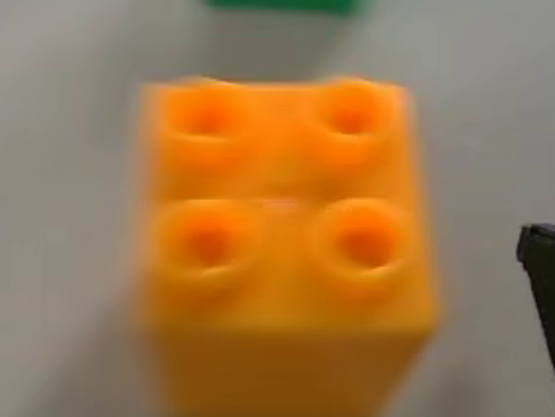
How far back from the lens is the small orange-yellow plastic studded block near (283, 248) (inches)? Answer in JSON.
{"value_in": 3.7}
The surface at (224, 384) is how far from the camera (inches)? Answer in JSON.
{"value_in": 4.0}
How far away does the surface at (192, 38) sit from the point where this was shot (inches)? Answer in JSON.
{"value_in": 6.1}
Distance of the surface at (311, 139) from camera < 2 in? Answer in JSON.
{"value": false}
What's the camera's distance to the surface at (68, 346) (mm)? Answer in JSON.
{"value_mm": 111}
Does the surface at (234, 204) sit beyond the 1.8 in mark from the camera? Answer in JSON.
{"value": true}
